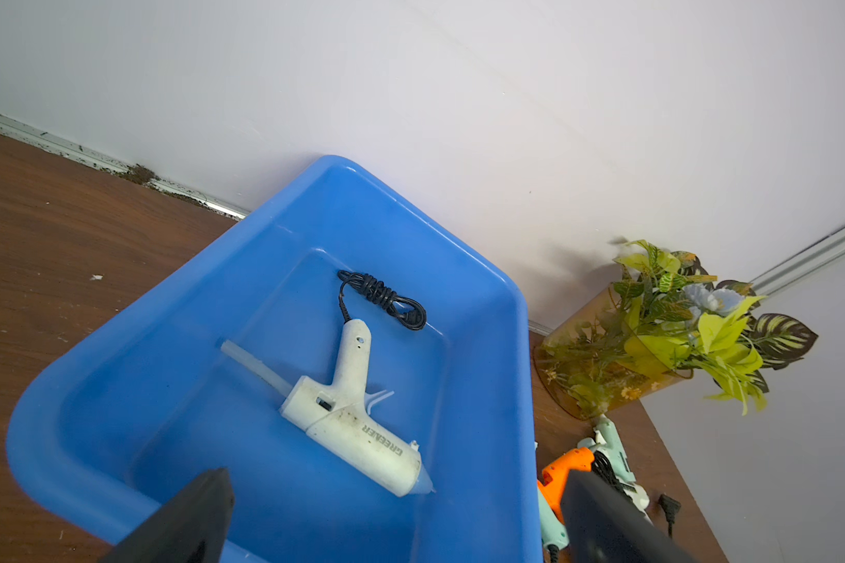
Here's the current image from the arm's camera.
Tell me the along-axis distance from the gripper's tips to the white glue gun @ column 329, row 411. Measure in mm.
Something like 166 mm.
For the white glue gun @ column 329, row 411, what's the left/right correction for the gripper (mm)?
54 mm to the left, approximately.
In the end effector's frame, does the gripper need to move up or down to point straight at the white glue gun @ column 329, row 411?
You'd move down.
